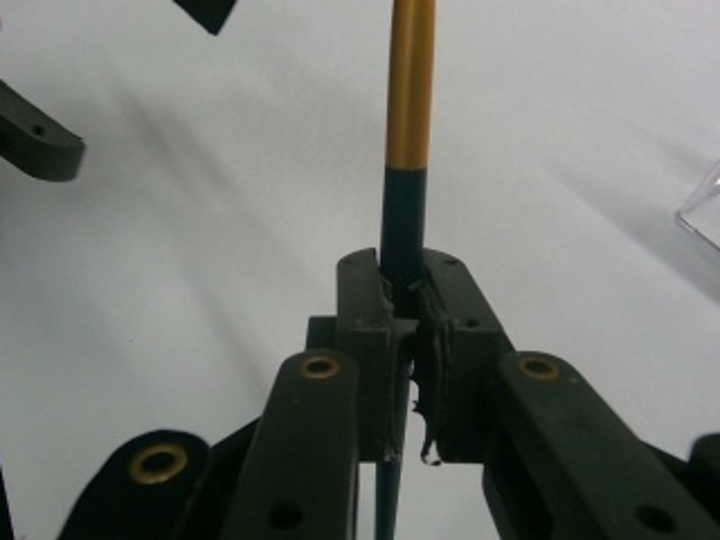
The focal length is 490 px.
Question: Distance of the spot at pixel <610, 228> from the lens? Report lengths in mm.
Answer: 237

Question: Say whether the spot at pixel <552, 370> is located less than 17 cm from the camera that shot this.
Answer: yep

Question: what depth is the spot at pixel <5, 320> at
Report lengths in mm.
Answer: 215

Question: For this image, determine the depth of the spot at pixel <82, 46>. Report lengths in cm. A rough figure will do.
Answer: 33

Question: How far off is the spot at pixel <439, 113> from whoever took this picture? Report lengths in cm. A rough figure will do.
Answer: 28

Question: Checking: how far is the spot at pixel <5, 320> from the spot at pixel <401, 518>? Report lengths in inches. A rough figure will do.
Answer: 7

